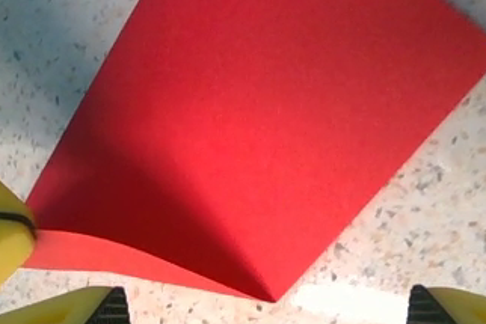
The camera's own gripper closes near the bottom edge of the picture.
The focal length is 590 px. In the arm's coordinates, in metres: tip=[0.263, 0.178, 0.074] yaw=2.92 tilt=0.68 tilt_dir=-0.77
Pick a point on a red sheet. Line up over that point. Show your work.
Red sheet: pixel (279, 68)
Spot straight below the gripper: (421, 205)
Error right in the picture ≈ -0.040 m
Error up in the picture ≈ 0.033 m
Picture right, in the arm's axes = (cos(yaw), sin(yaw)) = (cos(2.92), sin(2.92)) = (-0.976, 0.220)
Picture up, in the arm's axes = (-sin(yaw), cos(yaw)) = (-0.220, -0.976)
Move = error right × picture right + error up × picture up = -0.040 × (-0.976, 0.220) + 0.033 × (-0.220, -0.976) = (0.032, -0.041) m
Target = tip + move = (0.263, 0.178) + (0.032, -0.041) = (0.295, 0.137) m
Length of the move = √(0.032² + (-0.041)²) = 0.052 m
Lined up to begin with (within 0.02 m)? 0.052 ≥ 0.02, so no
